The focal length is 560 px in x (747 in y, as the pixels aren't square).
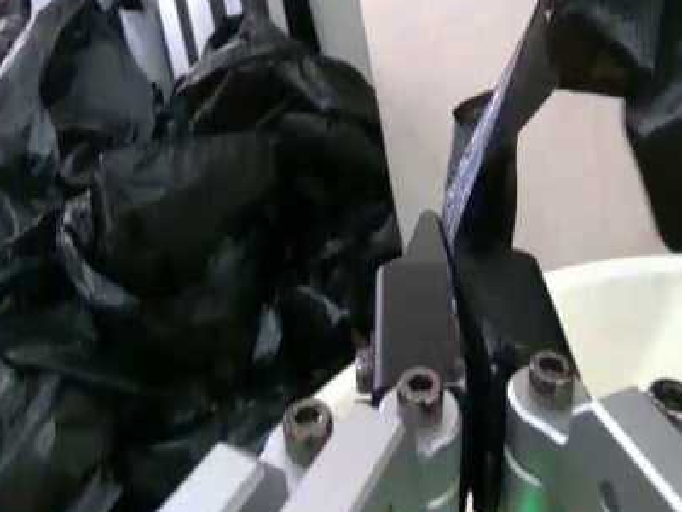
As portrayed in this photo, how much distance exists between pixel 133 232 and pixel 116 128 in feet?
0.85

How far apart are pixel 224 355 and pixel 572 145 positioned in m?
0.45

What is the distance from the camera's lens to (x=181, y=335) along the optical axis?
679 mm

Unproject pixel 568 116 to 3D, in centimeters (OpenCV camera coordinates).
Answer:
(20.5, -9.4, 47.9)

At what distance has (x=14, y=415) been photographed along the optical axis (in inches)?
24.24

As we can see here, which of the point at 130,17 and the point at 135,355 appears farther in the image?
the point at 130,17

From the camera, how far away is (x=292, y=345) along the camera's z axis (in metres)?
0.74

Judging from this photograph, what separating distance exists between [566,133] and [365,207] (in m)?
0.35

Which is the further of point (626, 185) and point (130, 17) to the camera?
point (130, 17)

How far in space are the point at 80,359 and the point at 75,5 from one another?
41.6cm

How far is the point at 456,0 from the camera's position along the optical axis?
570mm

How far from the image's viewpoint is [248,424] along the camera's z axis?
2.244ft

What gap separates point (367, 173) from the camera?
2.503 ft

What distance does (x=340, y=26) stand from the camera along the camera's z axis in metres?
1.05

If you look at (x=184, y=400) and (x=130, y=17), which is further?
(x=130, y=17)

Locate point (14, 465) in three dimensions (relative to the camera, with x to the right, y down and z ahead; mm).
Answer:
(-340, 163, 609)

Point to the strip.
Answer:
[503, 145]

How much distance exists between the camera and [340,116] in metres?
0.72
